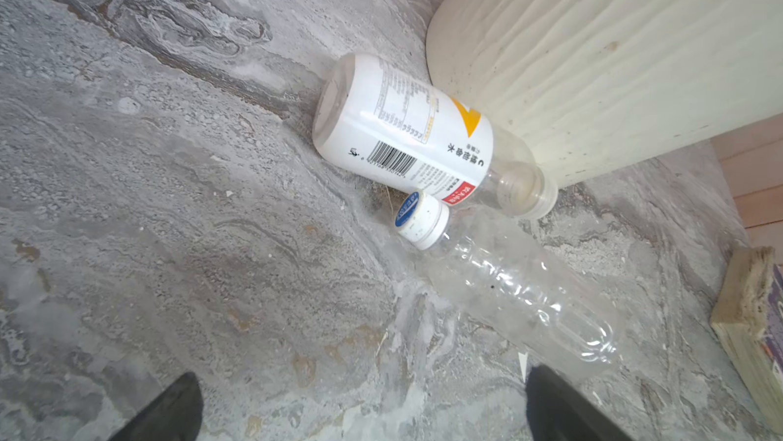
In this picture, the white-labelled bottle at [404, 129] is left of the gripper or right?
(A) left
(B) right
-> B
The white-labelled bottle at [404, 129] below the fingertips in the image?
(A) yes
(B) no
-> B
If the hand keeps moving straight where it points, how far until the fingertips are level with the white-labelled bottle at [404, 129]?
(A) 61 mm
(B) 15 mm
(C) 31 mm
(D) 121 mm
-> D
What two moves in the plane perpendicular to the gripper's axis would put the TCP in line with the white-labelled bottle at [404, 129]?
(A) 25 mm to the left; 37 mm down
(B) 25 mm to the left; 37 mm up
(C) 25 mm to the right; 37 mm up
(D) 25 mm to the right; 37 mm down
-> C
